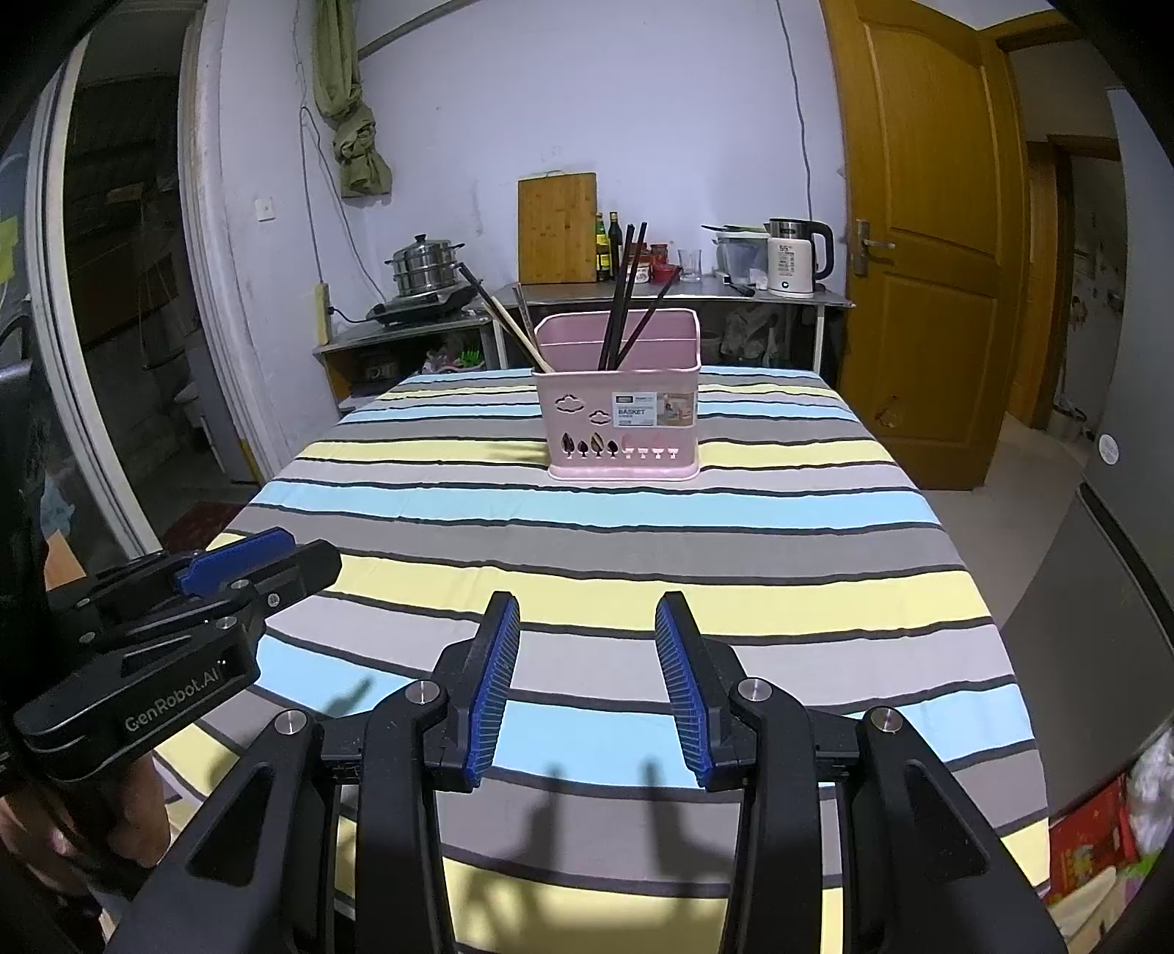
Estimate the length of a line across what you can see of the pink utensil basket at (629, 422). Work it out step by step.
Actual size ≈ 13.7 cm
Opposite edges: (538, 394), (696, 394)
Size in pixels = 696 - 538 = 158 px
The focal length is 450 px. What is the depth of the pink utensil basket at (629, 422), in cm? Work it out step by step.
Distance = focal length × actual size / size in pixels = 450 × 13.7 / 158 = 39.0 cm
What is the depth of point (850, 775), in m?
0.06
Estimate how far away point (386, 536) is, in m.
0.38
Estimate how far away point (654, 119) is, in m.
1.22
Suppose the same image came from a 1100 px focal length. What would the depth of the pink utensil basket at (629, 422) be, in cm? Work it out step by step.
Distance = focal length × actual size / size in pixels = 1100 × 13.7 / 158 = 95.4 cm
